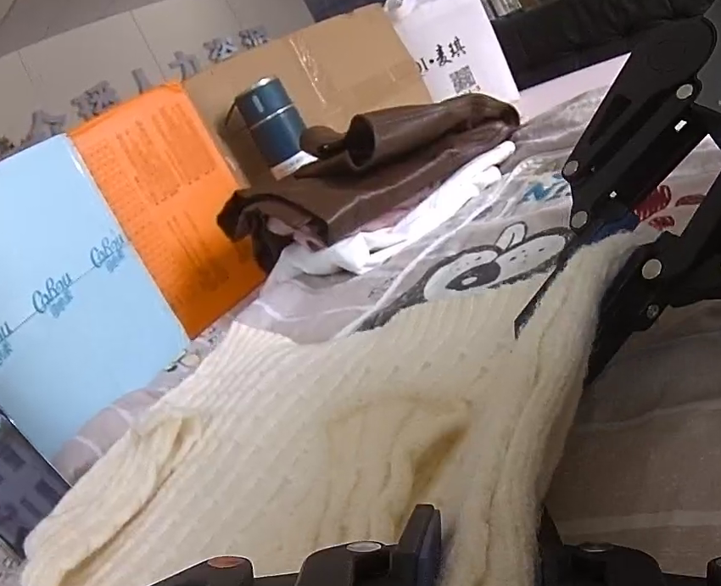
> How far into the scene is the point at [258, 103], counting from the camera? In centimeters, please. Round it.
75
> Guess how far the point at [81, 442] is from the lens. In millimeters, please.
477
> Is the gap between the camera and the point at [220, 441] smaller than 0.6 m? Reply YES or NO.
YES.
